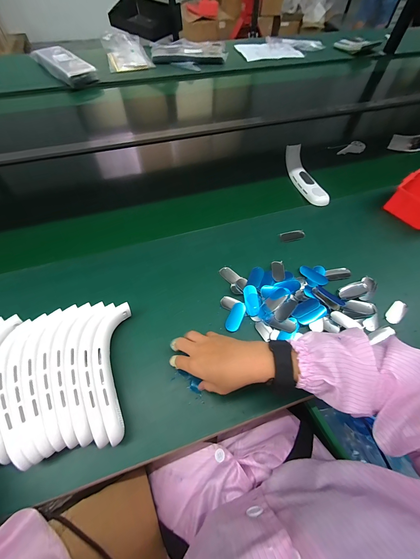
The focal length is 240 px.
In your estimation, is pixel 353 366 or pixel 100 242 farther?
pixel 100 242

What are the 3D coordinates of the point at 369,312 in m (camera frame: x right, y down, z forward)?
(0.295, 0.061, 0.445)

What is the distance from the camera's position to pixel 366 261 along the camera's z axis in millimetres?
543

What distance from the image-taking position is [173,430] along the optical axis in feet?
1.183

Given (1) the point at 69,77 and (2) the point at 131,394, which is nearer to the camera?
(2) the point at 131,394

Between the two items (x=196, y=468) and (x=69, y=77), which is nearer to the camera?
(x=196, y=468)

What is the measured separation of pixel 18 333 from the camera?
38.1 centimetres

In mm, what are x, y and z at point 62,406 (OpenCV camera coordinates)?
(-198, 170, 321)

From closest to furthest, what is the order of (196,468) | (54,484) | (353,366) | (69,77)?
(353,366) → (54,484) → (196,468) → (69,77)

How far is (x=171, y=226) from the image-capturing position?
0.783m

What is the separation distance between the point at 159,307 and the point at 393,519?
39.4cm

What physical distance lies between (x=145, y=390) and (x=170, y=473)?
0.164m

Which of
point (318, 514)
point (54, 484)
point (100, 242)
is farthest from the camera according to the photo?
point (100, 242)

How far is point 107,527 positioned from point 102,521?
0.035ft

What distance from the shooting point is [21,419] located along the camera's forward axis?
312mm

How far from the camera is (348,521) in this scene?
0.209 metres

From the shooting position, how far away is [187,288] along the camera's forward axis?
487mm

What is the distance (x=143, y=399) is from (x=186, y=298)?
190 millimetres

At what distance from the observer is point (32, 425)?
30.8 centimetres

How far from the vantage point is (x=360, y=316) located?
447 mm

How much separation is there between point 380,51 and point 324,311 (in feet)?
4.778

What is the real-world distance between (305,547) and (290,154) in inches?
29.40

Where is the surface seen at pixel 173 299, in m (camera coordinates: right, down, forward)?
(-0.073, 0.040, 0.476)
